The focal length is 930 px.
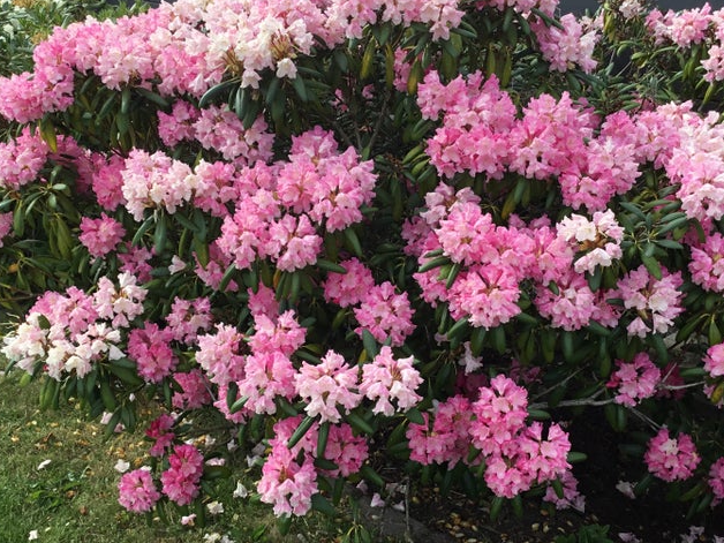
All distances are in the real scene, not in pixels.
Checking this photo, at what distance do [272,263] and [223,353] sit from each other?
267mm

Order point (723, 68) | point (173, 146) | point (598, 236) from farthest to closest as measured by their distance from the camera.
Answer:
point (723, 68) > point (173, 146) > point (598, 236)

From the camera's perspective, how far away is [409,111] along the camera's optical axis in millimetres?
2677

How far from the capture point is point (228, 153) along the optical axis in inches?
102

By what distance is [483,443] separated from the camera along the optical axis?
237 cm

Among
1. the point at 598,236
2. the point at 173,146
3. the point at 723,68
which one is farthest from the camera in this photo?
the point at 723,68

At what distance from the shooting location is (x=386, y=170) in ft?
8.82

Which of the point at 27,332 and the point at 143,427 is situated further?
the point at 143,427

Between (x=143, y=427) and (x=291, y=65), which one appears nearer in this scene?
(x=291, y=65)

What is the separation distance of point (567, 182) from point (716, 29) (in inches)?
58.1

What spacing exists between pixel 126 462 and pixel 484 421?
153 cm

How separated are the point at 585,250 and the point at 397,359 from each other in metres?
0.56

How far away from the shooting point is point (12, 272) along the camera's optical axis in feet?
10.4

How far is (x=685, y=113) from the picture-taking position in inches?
115

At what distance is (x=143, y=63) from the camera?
266 cm

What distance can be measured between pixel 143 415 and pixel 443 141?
186 centimetres

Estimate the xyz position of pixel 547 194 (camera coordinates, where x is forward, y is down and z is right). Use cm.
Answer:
(253, -21, 51)

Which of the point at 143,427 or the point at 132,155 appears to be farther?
the point at 143,427

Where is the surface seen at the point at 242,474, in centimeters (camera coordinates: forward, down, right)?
(326, 71, -42)

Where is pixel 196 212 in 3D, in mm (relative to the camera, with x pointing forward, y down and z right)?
(2500, -156, -440)

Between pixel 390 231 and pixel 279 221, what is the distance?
1.82 feet

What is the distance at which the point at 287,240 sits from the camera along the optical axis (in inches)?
90.6

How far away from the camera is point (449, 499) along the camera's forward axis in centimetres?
309
